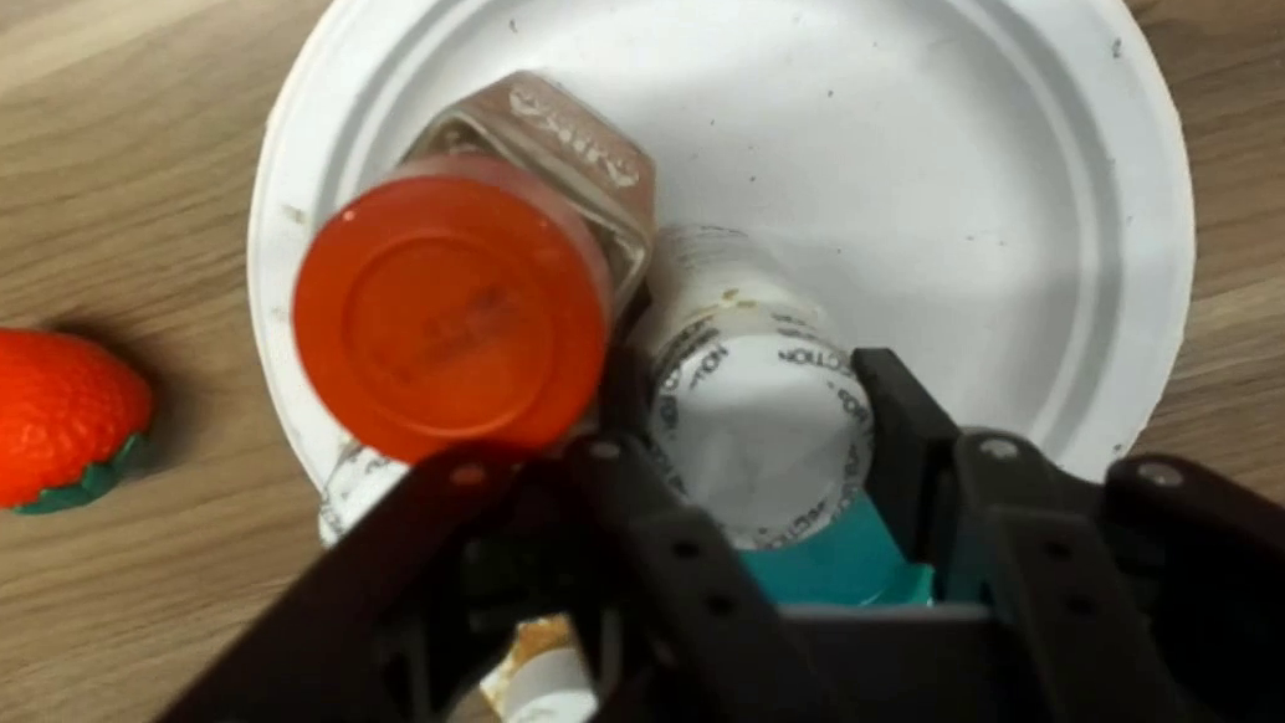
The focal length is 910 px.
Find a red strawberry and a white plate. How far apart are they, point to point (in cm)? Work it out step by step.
Red strawberry: pixel (39, 411), depth ≈ 21.3 cm
White plate: pixel (1126, 150), depth ≈ 19.6 cm
Gap in the image plane ≈ 25.0 cm
Depth gap = 21.3 − 19.6 = 1.7 cm
Straight-line distance = √(gap in the image plane² + depth gap²) = √(25.0² + 1.7²) = 25.1 cm
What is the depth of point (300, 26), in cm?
21.6
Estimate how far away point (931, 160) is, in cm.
21.8
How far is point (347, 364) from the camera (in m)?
0.13
